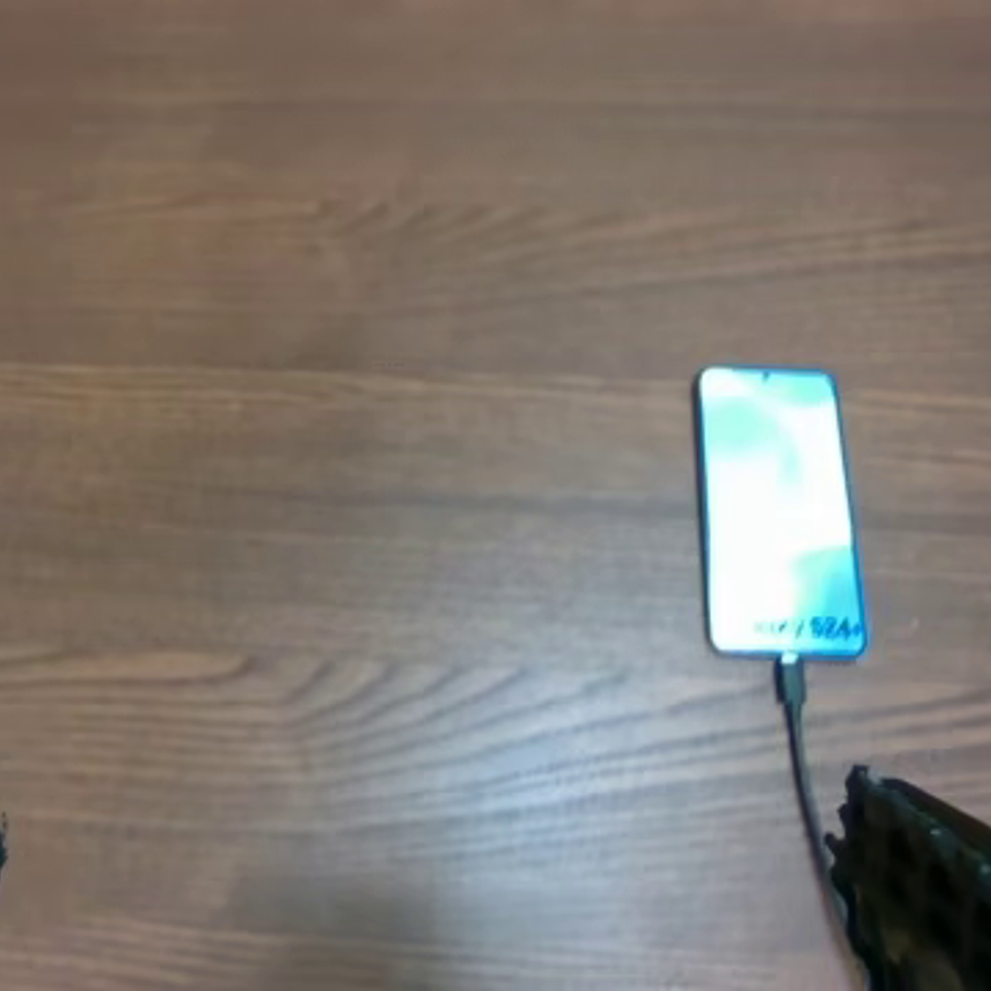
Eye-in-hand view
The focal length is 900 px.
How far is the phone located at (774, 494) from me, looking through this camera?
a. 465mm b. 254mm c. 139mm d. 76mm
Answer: a
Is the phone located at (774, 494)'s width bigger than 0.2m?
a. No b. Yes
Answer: a
